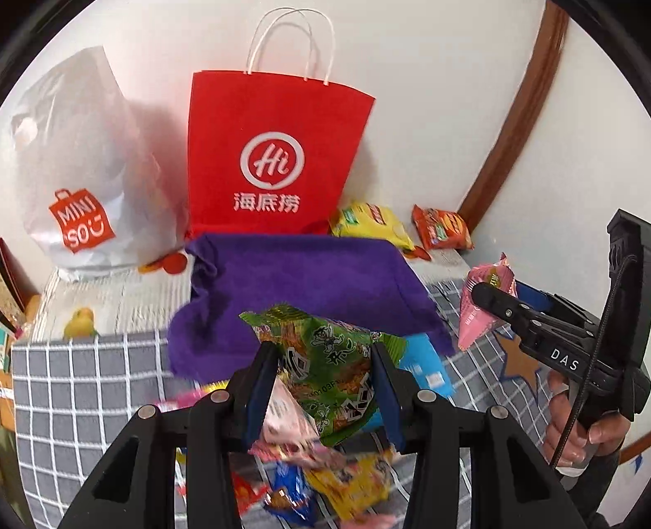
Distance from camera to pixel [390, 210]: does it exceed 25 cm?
yes
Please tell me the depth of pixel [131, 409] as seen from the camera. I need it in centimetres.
about 17.2 cm
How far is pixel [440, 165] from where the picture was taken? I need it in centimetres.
about 53.7 cm
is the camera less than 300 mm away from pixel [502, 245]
no
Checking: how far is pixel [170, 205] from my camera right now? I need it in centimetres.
about 31.7 cm
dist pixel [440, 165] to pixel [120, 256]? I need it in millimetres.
about 663 mm
